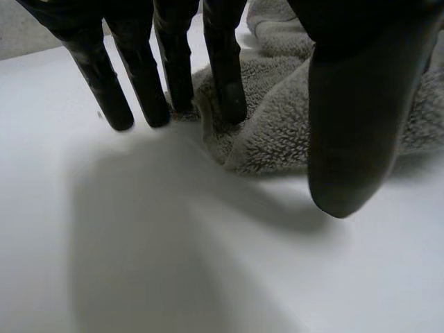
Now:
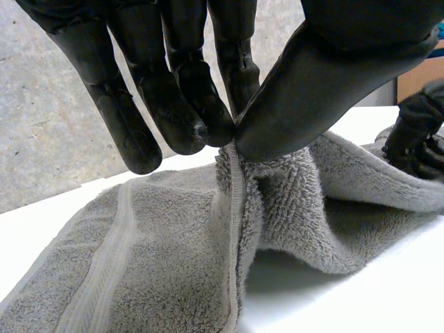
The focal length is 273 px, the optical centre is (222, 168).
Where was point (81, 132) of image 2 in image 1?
out of view
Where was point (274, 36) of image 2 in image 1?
out of view
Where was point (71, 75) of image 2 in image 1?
out of view
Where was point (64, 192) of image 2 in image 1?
[35, 52]
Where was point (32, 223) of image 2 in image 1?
[2, 76]
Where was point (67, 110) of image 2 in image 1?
out of view
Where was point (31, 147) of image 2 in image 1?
out of view
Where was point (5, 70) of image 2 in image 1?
out of view
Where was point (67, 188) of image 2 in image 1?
[38, 48]
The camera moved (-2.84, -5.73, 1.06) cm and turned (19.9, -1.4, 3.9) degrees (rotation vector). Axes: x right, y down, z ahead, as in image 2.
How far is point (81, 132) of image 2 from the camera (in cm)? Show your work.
Match in image 1: out of view, so can't triangulate
Depth ≈ 55.6 cm
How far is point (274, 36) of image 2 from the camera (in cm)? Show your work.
Match in image 1: out of view, so can't triangulate
Depth ≈ 80.5 cm
